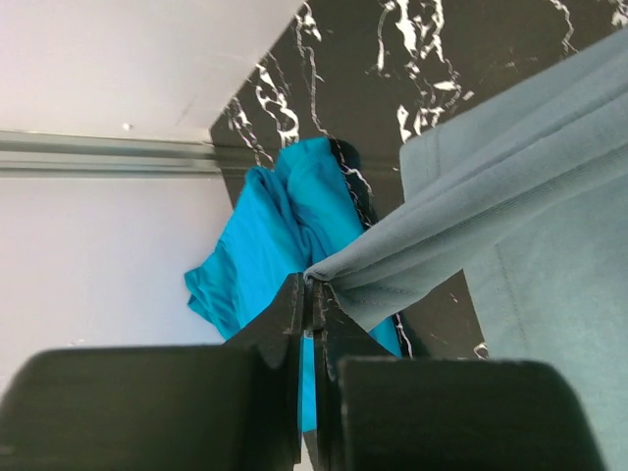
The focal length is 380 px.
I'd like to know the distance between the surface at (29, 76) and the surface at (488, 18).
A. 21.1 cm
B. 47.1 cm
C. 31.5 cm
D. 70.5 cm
C.
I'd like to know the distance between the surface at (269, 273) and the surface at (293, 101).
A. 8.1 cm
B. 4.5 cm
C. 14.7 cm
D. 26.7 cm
C.
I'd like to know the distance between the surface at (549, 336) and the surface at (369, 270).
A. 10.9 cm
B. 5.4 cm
A.
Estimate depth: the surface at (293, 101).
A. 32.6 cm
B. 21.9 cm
A.
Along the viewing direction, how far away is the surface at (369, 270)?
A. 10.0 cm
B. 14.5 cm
B.
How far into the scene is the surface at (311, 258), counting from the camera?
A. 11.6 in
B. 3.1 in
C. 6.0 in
A.
